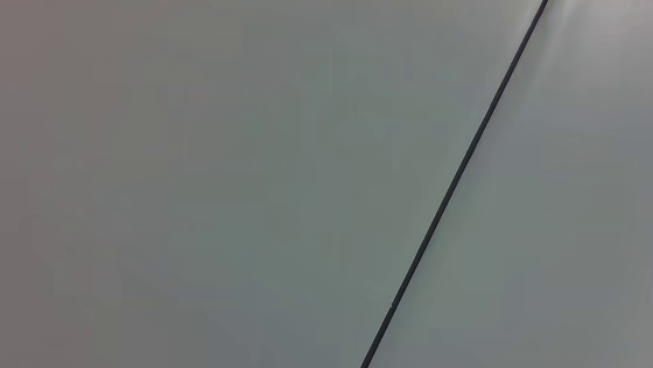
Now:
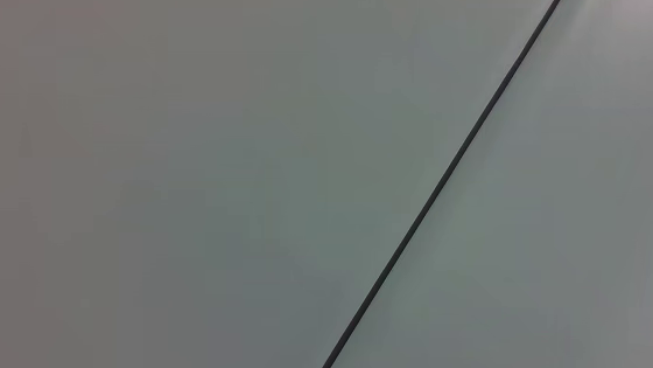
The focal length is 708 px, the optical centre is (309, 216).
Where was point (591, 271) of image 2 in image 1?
[578, 324]
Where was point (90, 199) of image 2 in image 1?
[75, 298]
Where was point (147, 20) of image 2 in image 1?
[120, 115]
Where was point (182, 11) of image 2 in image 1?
[154, 102]
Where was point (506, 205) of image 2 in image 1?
[488, 264]
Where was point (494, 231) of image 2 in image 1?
[479, 292]
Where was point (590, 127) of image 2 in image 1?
[561, 180]
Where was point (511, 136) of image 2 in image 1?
[485, 195]
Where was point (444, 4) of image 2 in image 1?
[408, 72]
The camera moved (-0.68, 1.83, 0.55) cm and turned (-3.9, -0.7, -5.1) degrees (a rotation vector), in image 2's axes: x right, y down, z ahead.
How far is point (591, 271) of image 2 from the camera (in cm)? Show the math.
In image 1: (578, 324)
Lens distortion: small
With the camera's turn undone = (578, 324) rotated by (3.9, 0.7, 5.1) degrees = (577, 299)
Parallax in y = 299 - 271 = 28 px
Pixels from centre = 299 - 216 = 83 px
Depth = (focal length * move down - pixels from centre * move ahead) / parallax = (708 * 1.83 - 83 * 0.55) / 28 = (1295.64 - 45.65) / 28 = 1249.99 / 28 = 44.6 cm
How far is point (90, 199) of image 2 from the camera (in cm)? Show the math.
In image 1: (75, 298)
Lens distortion: small
With the camera's turn undone = (75, 298) rotated by (3.9, 0.7, 5.1) degrees = (81, 229)
Parallax in y = 229 - 199 = 30 px
Pixels from centre = 229 - 216 = 13 px
Depth = (focal length * move down - pixels from centre * move ahead) / parallax = (708 * 1.83 - 13 * 0.55) / 30 = (1295.64 - 7.15) / 30 = 1288.49 / 30 = 42.9 cm
